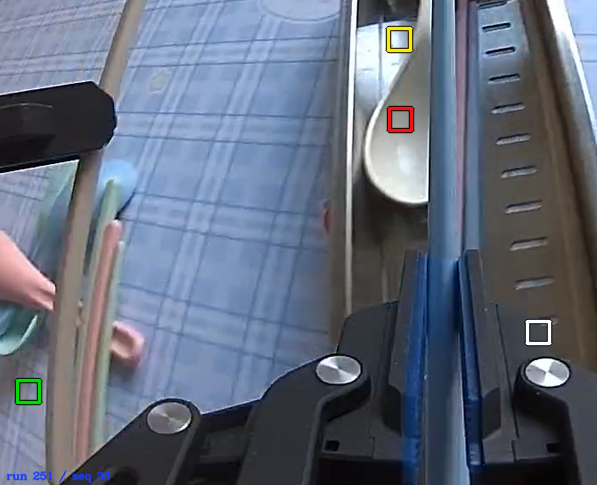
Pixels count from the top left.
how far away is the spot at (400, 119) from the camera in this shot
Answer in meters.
0.225 meters

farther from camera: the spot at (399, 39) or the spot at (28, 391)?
the spot at (28, 391)

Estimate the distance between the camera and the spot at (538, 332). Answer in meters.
0.093 meters

